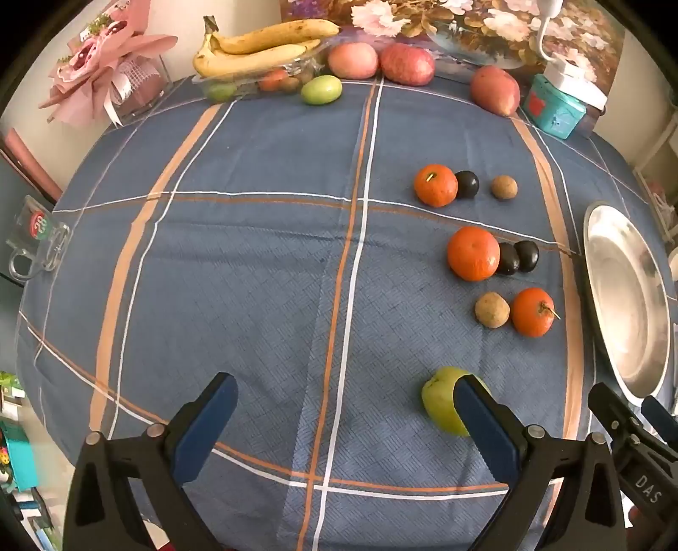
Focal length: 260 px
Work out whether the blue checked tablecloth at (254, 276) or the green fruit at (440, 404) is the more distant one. The blue checked tablecloth
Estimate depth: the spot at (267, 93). Approx. 14.4 in
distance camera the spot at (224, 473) Approx. 7.1 in
